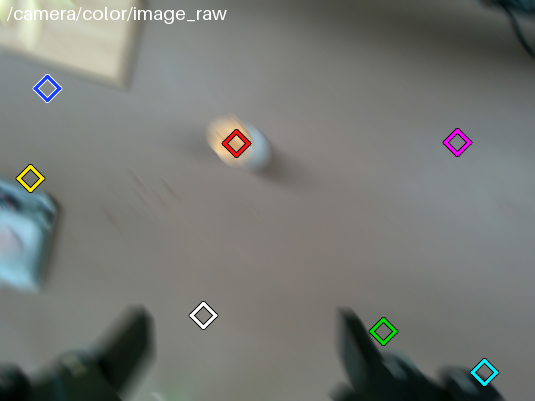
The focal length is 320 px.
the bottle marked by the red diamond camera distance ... 45 cm
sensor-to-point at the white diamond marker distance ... 66 cm
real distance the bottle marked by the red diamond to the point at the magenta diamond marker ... 40 cm
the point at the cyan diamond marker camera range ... 61 cm
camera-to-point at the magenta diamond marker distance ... 57 cm
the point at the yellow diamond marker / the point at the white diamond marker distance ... 46 cm
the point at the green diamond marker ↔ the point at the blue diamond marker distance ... 82 cm
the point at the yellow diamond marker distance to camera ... 67 cm
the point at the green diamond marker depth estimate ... 62 cm
